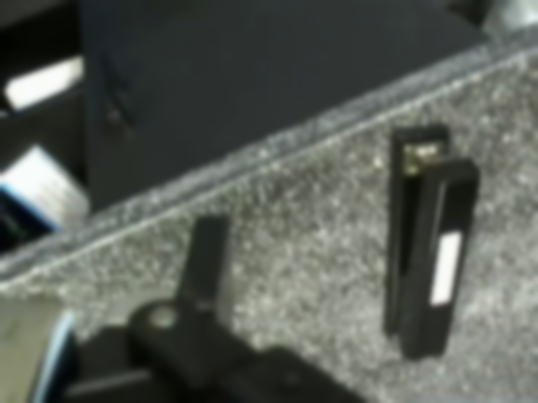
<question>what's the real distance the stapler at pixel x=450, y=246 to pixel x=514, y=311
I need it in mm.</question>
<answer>Roughly 145 mm.</answer>
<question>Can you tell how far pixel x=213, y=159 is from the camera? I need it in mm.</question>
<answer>Roughly 512 mm.</answer>
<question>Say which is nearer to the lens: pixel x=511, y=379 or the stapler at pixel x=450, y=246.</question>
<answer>The stapler at pixel x=450, y=246.</answer>
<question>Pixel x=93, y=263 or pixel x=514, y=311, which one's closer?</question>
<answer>Pixel x=93, y=263.</answer>
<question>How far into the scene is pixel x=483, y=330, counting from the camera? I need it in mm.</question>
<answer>Roughly 564 mm.</answer>
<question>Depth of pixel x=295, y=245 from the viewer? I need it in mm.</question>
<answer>Roughly 482 mm.</answer>
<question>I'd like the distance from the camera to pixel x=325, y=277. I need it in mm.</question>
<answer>Roughly 500 mm.</answer>
